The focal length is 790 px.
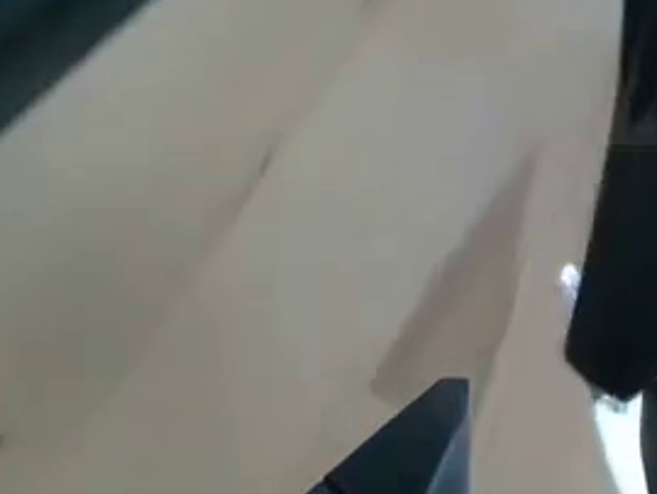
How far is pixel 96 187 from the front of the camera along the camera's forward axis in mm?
202

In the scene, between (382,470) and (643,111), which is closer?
(382,470)

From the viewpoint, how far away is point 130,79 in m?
0.223

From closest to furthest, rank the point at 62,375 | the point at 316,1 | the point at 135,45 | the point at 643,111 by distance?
1. the point at 643,111
2. the point at 62,375
3. the point at 135,45
4. the point at 316,1

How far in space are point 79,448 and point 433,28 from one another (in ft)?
0.630

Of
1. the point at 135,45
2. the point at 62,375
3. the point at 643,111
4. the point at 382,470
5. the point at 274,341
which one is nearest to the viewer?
the point at 382,470

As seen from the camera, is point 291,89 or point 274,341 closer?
point 274,341

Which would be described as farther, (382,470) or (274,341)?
(274,341)

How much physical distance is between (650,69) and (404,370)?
0.123 m

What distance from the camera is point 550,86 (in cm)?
30.8

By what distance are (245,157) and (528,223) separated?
9.8 centimetres

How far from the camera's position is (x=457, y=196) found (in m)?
0.255

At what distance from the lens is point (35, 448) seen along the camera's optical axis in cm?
16.8

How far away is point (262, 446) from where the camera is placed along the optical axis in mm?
186

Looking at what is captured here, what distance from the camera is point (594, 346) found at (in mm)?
114

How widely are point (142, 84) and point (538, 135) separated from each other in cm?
14.1

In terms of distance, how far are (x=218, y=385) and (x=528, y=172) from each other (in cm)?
14.1

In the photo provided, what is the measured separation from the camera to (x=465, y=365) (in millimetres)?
223

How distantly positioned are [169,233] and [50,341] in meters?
0.039

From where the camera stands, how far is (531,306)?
0.806 ft

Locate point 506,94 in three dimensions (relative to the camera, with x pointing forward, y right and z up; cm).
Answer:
(29.3, 6.7, 5.7)

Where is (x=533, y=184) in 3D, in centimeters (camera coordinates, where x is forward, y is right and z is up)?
(27.4, 7.2, 2.2)

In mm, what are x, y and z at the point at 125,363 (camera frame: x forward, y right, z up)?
(184, -43, -25)
